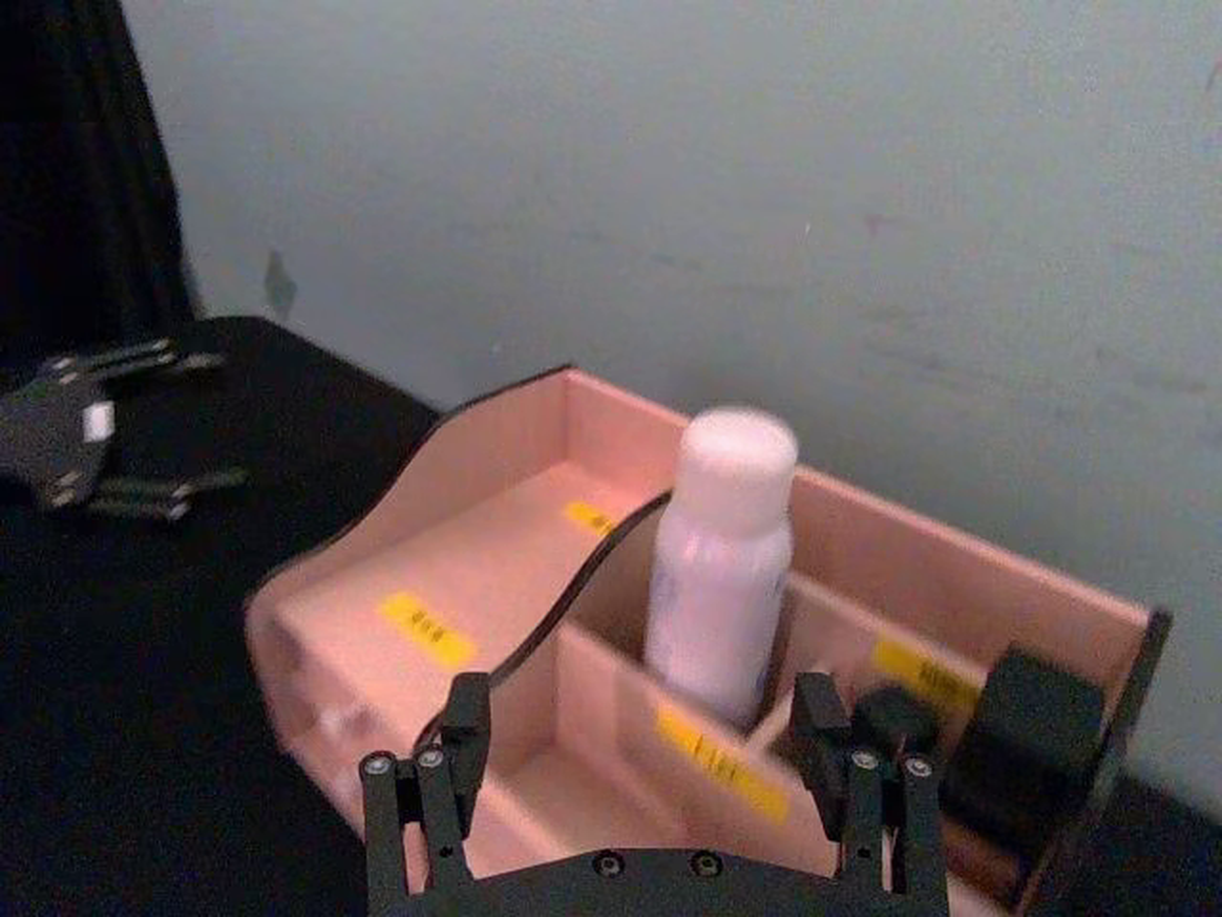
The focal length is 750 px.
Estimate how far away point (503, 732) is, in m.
0.272
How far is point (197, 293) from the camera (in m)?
0.926
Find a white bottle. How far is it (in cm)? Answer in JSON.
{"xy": [722, 553], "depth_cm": 22.9}
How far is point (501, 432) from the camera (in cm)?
37.3
